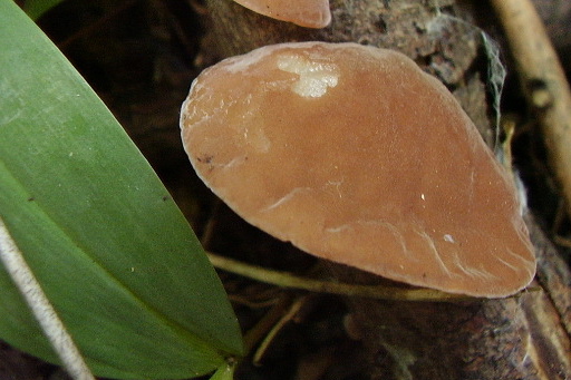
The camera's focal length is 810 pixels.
- Euclidean the twig at (330, 284)–the pinkish-brown fungus cap at (358, 166) (cm): 3.3
- the pinkish-brown fungus cap at (358, 166) max extent (cm): 5.5
- distance camera to the twig at (330, 284) (cm): 14.0
- distance from camera to the pinkish-brown fungus cap at (358, 166) (cm): 11.5
